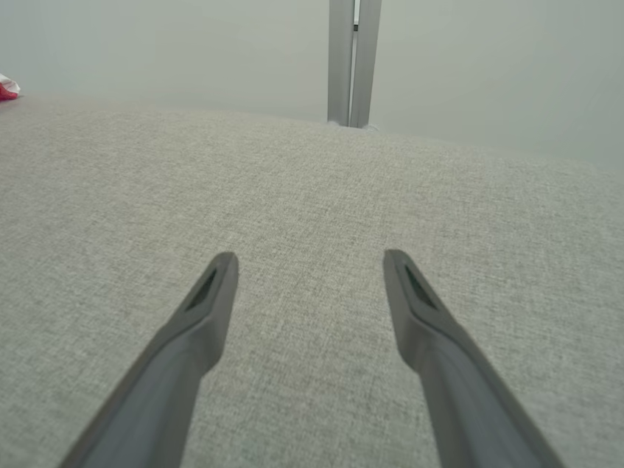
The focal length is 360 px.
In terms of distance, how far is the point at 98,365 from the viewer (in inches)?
4.93

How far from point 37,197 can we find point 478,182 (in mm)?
268

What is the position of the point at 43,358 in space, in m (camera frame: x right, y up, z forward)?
(-0.099, -0.046, 0.127)

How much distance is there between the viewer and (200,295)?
0.294 ft

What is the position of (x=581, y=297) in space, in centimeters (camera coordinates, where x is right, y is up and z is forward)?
(11.1, -2.6, 15.2)

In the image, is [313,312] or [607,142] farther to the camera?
[607,142]

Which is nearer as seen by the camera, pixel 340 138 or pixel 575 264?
pixel 575 264

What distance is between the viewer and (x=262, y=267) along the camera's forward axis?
16.2 centimetres

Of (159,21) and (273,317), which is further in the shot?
(159,21)

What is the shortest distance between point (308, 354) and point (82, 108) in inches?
13.95

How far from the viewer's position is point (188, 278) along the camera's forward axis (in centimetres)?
15.7

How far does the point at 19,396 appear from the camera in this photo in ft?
0.384

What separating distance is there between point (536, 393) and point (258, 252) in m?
0.118

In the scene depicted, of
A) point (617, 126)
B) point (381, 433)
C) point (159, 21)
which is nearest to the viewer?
point (381, 433)

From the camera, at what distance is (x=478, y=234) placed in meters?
0.183

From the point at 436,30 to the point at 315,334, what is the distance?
533 mm

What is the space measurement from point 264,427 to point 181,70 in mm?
719

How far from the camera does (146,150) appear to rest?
25.8 cm

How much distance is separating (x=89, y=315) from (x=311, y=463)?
0.103 meters

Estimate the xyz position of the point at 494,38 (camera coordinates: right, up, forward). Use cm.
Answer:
(25.1, 26.9, 50.3)

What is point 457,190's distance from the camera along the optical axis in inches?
8.57

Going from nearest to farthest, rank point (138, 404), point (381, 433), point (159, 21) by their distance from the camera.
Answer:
point (138, 404) → point (381, 433) → point (159, 21)

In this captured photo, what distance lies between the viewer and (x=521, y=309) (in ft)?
0.479
